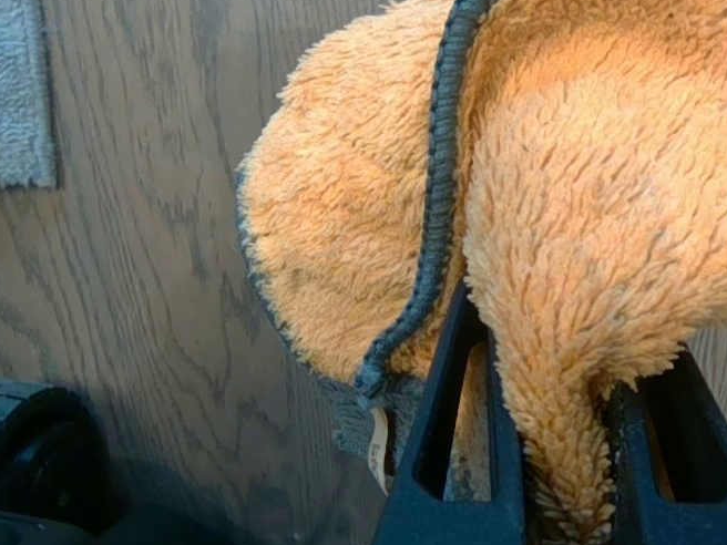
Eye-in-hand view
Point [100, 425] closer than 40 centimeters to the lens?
no
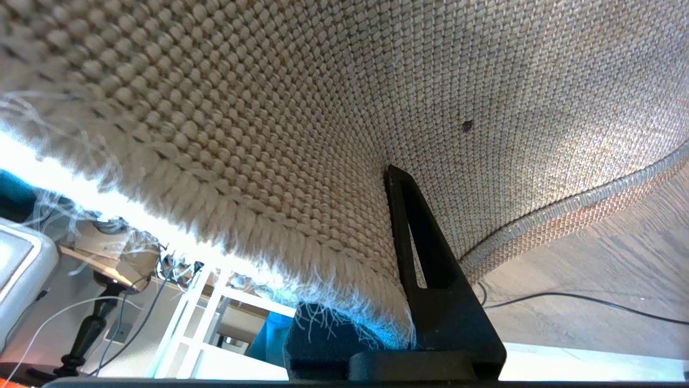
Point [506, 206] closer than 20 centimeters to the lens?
yes
